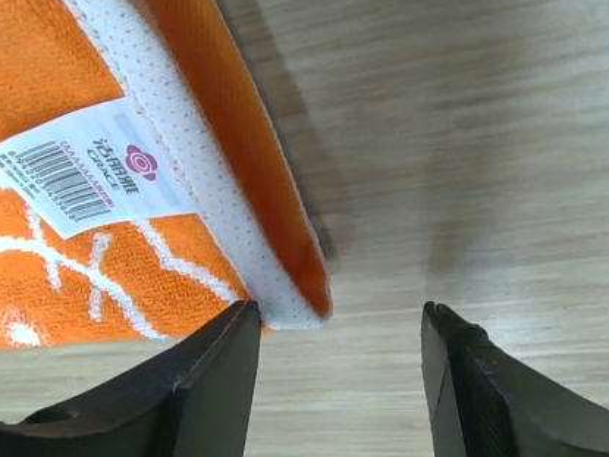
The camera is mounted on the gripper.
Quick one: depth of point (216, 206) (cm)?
13.6 centimetres
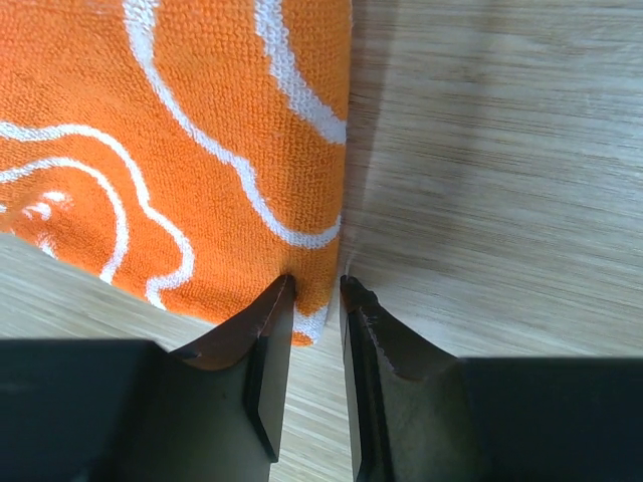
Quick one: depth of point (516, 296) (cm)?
12.5 centimetres
